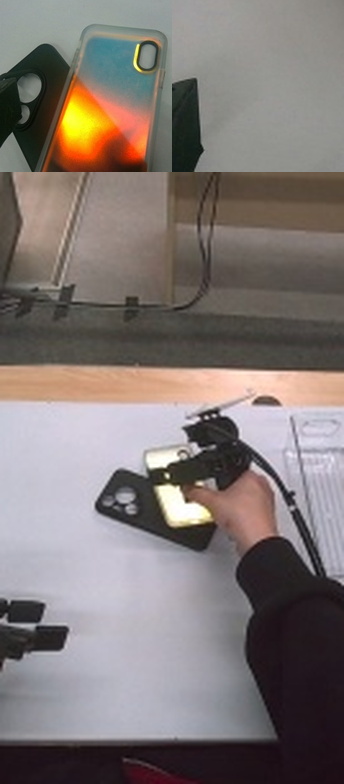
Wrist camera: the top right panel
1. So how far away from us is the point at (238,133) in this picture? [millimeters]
Its depth is about 158 millimeters.
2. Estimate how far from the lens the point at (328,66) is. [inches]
Roughly 8.2 inches from the viewpoint.
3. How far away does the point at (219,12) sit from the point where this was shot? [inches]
It's roughly 7.2 inches from the lens.
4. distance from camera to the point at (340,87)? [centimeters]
Estimated at 20.7 centimeters.
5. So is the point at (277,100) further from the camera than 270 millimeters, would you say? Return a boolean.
false
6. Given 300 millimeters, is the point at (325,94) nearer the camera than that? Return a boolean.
true
